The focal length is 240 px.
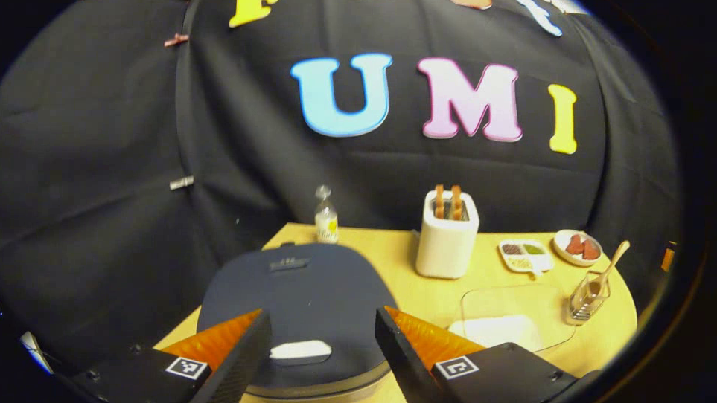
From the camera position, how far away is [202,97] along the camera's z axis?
2.292ft

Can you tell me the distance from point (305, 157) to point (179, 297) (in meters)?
0.803

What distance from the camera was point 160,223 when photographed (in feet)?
2.074

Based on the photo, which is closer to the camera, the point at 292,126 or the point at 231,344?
the point at 231,344

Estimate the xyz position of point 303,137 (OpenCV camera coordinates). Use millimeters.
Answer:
(-181, -249, 761)

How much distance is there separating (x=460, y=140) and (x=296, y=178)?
56.1cm

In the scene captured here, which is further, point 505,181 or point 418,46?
point 505,181

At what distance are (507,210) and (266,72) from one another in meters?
1.011

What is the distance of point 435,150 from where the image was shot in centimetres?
70.9

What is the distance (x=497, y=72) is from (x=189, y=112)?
112.3cm

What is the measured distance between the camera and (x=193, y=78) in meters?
0.661

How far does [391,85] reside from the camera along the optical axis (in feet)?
2.135

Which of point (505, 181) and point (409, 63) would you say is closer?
point (409, 63)

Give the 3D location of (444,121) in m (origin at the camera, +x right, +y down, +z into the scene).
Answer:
(0.276, -0.279, 0.670)

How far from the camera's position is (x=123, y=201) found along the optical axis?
1.577ft

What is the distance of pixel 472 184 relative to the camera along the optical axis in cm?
72.3

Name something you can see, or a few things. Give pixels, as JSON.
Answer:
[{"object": "closed rice cooker", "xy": [301, 303]}]

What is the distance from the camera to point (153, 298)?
549mm
